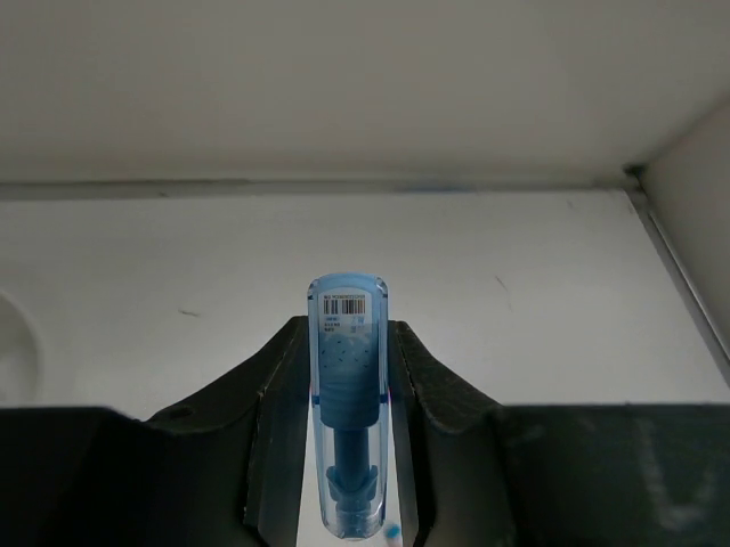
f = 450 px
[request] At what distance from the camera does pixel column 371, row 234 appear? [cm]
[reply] 47.3
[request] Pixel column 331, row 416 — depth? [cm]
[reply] 13.7
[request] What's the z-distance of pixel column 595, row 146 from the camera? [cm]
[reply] 58.0
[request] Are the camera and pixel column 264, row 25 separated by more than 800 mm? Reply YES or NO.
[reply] NO
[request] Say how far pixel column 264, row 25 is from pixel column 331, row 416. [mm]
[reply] 302
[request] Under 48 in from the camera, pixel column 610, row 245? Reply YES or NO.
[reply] YES
